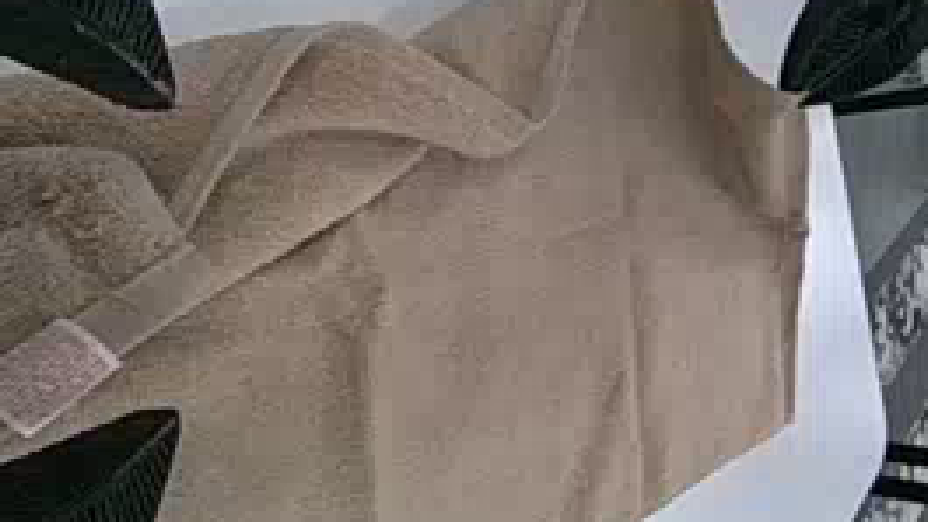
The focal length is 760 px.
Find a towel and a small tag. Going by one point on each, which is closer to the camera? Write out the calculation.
Towel: pixel (428, 257), depth ≈ 32.8 cm
Small tag: pixel (57, 366), depth ≈ 22.3 cm
Compare the depths: 22.3 < 32.8
Answer: small tag
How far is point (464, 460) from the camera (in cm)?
33.9
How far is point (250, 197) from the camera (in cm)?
26.6
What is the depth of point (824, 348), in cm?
62.4
